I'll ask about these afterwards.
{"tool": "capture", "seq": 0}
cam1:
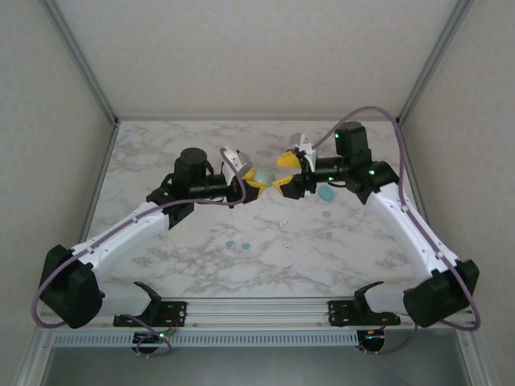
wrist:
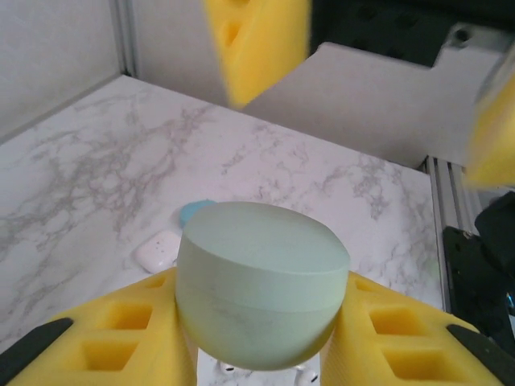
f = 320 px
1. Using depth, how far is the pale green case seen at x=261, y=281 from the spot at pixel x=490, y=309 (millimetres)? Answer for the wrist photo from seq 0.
477
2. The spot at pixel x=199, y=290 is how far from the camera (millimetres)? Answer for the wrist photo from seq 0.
64
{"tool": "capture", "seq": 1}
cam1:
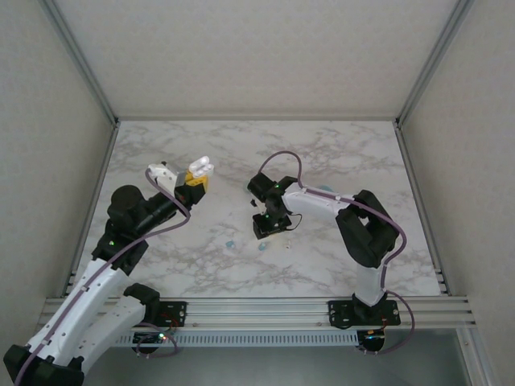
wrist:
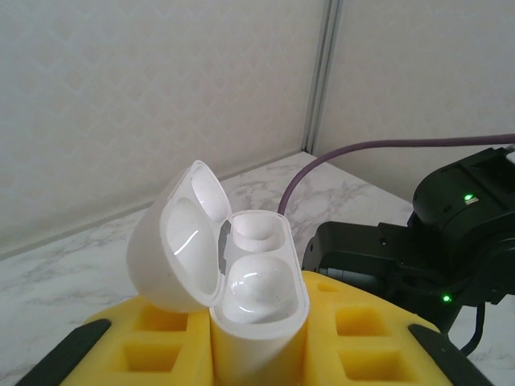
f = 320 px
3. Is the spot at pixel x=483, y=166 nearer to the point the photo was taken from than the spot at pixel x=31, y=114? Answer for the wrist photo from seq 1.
Yes.
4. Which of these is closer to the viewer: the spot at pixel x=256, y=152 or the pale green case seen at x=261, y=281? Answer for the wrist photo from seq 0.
pale green case seen at x=261, y=281
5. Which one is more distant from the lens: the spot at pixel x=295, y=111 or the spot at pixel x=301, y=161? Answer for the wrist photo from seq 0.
spot at pixel x=295, y=111
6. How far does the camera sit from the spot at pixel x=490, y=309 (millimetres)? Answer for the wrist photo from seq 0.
403
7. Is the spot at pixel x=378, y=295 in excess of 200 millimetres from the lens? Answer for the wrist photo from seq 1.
Yes.
